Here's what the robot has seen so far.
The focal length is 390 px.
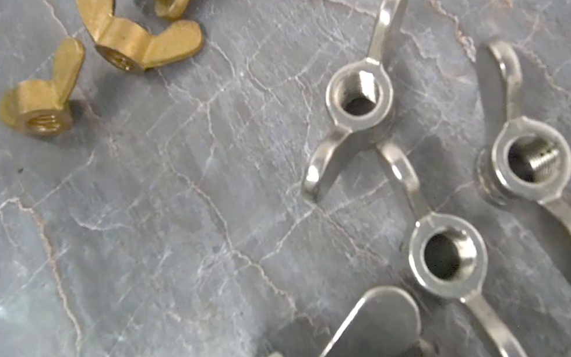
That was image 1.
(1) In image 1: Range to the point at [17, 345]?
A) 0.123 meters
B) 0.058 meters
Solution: A
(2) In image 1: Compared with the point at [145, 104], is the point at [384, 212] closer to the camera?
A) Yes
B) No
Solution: A
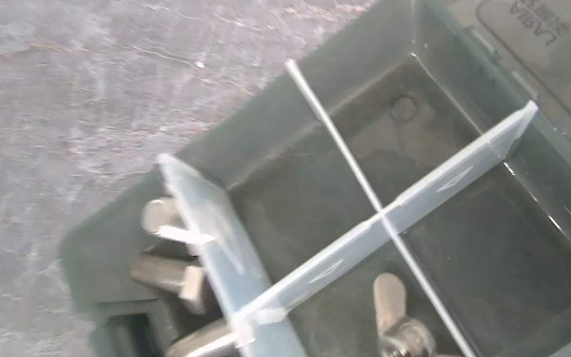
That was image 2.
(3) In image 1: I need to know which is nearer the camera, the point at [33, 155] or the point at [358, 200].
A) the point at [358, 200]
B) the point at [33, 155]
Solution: A
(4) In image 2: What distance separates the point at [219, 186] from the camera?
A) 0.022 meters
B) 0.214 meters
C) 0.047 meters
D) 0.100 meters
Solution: B
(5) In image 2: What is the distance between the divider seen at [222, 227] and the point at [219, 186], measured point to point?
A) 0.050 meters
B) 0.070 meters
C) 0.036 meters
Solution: C
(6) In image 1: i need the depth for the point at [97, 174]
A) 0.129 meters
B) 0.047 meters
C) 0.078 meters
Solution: A
